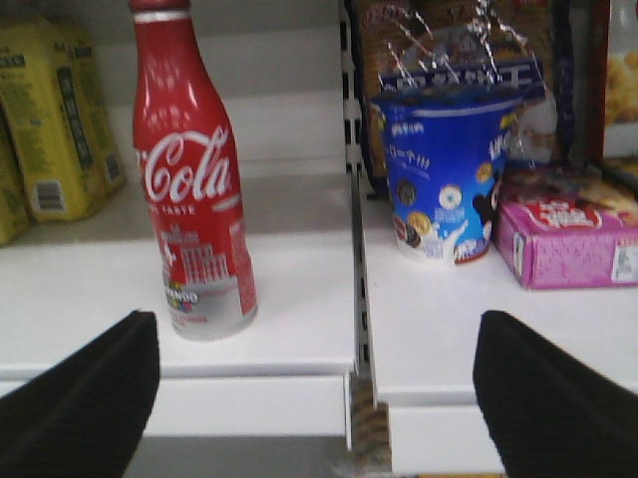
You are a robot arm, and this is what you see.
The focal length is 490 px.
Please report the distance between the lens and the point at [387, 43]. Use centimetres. 44.8 cm
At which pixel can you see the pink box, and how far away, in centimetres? [569, 239], 28.8 cm
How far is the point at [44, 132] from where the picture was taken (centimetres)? 44.4 cm
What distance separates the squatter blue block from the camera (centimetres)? I don't see the squatter blue block anywhere in the frame.
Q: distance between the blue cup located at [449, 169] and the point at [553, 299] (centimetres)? 9.8 cm
